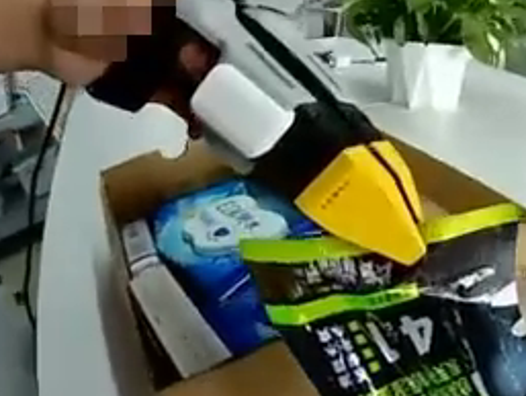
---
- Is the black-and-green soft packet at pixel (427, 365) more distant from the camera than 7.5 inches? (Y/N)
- N
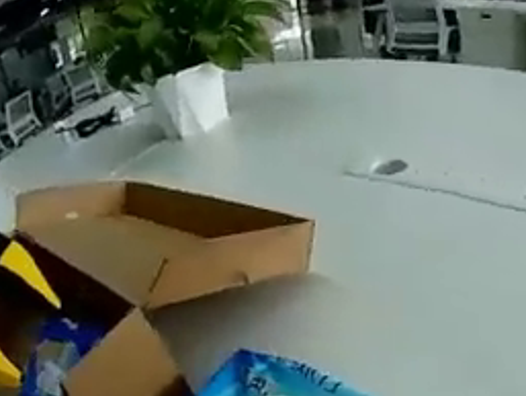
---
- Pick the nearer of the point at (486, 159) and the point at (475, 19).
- the point at (486, 159)
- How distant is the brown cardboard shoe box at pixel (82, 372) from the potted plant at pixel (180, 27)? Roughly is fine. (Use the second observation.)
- ~25 inches
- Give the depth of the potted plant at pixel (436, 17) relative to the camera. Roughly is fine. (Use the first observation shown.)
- ~25 inches
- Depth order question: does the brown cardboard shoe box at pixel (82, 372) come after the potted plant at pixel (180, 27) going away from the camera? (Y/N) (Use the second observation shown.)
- N
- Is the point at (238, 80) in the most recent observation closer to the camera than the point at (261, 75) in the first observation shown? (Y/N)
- N
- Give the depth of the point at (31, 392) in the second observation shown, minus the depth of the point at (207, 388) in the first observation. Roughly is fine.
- 3 inches
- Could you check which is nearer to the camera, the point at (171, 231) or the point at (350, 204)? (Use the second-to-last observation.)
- the point at (350, 204)
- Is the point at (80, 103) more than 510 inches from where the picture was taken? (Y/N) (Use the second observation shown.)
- N
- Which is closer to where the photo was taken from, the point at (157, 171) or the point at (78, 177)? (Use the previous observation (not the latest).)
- the point at (157, 171)
